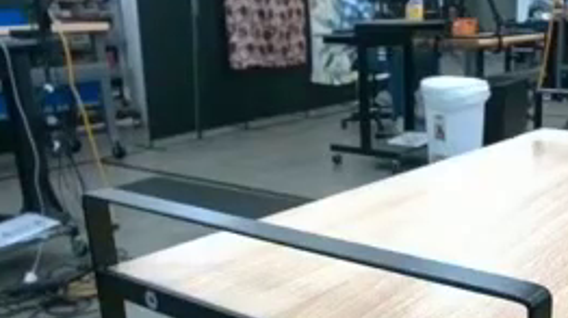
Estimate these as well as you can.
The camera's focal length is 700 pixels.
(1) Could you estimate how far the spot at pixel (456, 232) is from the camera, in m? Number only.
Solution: 0.32
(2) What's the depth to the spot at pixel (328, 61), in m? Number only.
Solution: 6.21
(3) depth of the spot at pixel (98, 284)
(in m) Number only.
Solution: 0.31
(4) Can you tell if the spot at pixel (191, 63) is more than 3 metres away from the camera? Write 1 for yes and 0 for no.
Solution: 1
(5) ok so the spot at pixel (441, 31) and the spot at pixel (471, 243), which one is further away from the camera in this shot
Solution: spot at pixel (441, 31)
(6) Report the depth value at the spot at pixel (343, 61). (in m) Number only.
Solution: 6.19
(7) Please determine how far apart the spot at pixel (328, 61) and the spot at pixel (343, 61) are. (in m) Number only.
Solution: 0.13
